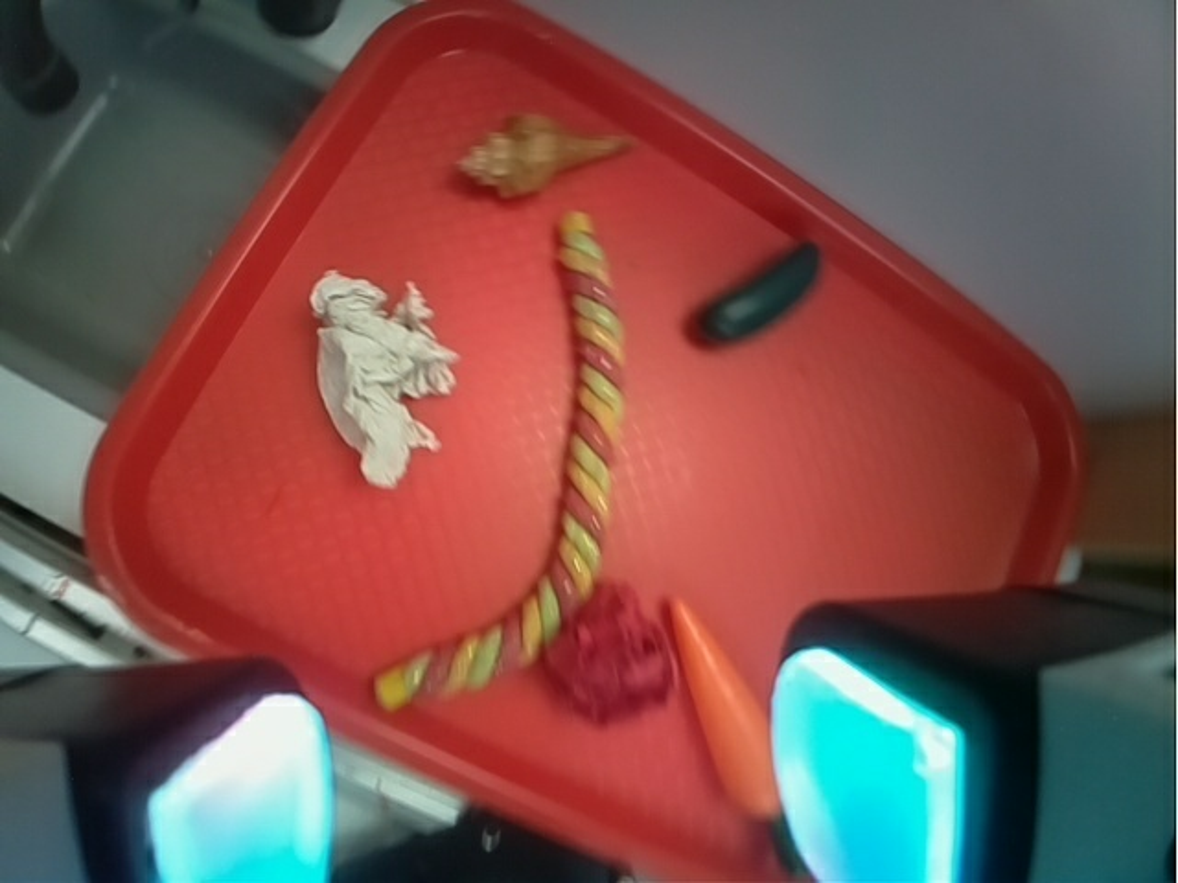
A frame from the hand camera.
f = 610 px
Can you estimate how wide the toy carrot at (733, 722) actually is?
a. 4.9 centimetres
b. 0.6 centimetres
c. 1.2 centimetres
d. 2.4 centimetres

d

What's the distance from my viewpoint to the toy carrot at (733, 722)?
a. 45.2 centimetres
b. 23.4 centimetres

b

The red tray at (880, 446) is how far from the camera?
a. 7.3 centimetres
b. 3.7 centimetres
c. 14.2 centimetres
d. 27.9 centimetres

d

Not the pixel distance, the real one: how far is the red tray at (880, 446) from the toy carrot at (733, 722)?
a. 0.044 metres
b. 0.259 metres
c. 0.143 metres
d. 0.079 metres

c

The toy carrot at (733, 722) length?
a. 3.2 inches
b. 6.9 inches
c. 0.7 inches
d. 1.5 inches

a

